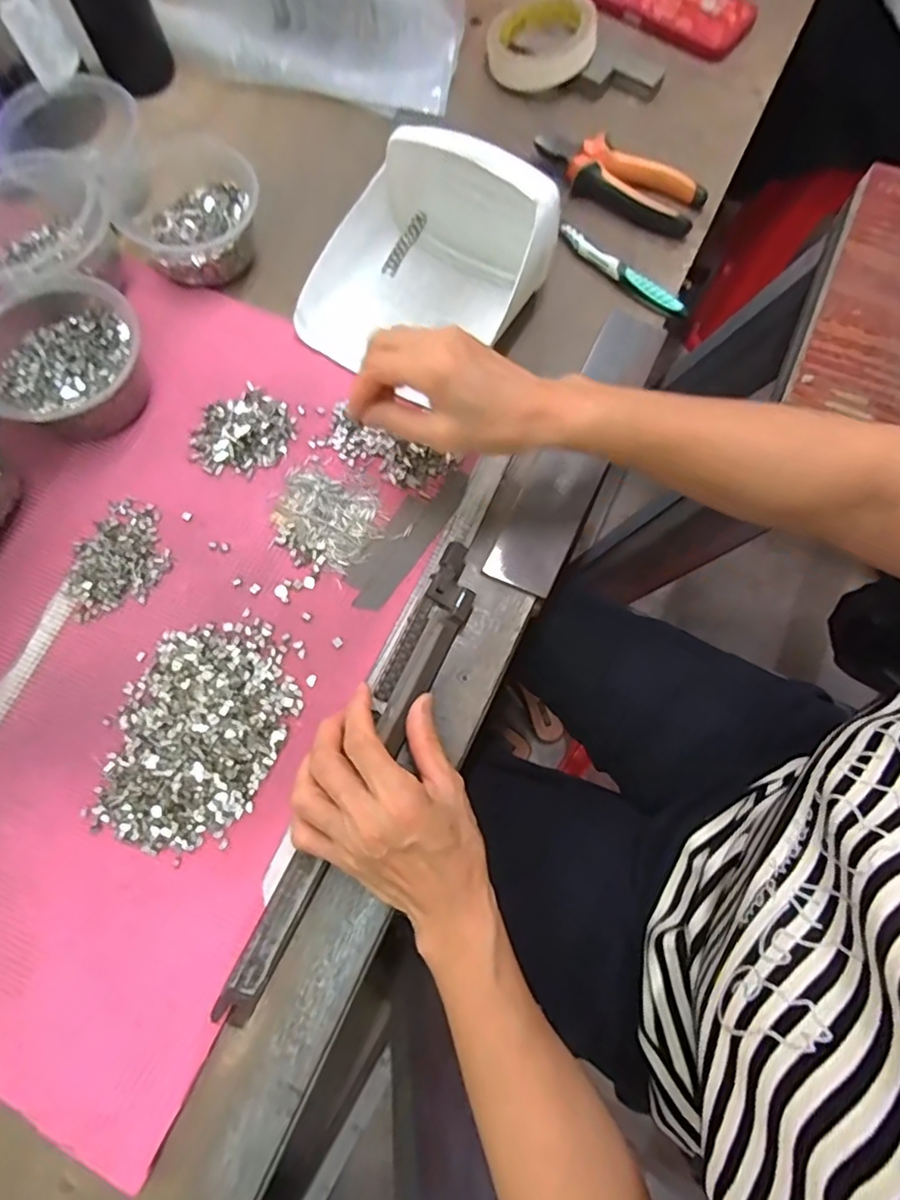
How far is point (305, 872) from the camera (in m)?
0.368
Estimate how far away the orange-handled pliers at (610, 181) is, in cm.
51.4
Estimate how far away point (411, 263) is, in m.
0.412
